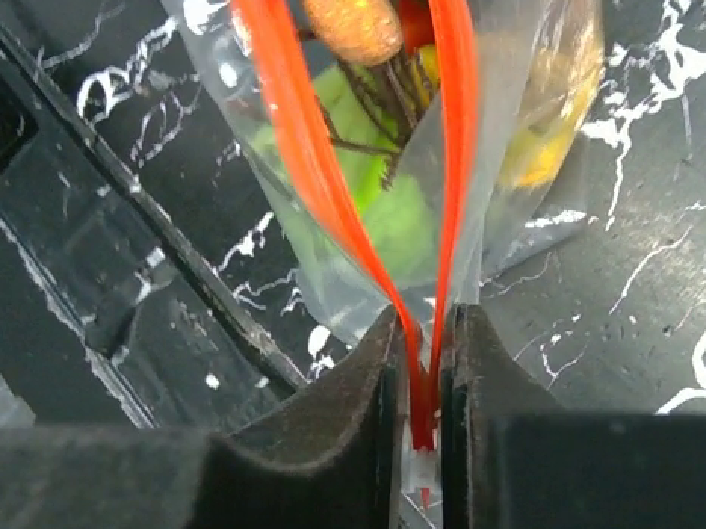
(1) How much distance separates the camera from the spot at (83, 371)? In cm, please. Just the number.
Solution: 38.4
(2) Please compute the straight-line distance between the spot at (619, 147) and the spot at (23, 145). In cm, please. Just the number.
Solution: 34.1
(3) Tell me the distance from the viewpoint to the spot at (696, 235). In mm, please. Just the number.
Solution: 274
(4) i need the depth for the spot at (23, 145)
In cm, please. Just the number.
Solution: 42.0
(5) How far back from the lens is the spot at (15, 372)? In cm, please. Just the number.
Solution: 40.0
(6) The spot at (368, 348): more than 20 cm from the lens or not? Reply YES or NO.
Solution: NO.
